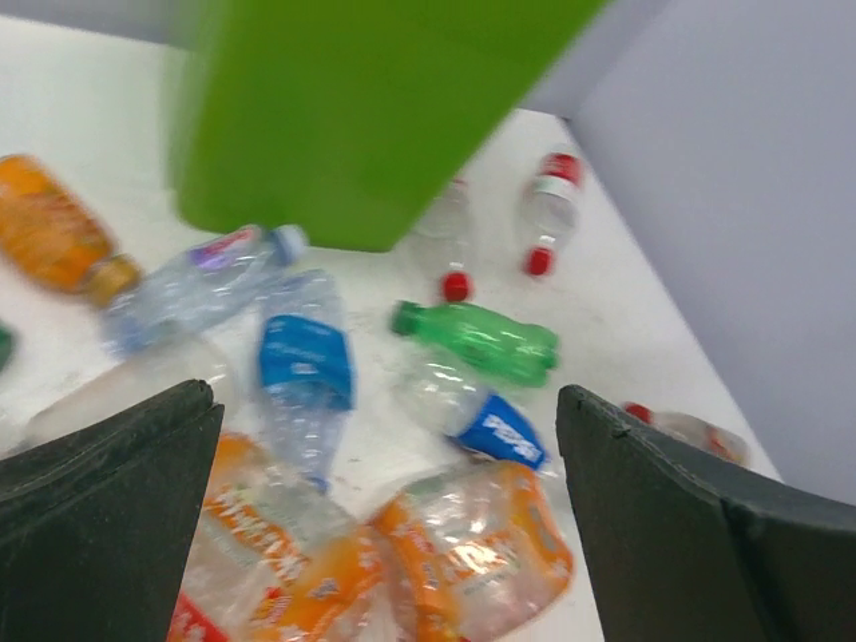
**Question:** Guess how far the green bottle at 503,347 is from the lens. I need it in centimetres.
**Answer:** 53.8 centimetres

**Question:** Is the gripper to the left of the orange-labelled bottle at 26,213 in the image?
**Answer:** no

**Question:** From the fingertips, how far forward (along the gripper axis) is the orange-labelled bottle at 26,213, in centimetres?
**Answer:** 21.6 centimetres

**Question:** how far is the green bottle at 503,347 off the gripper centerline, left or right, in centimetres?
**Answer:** 9.5 centimetres right

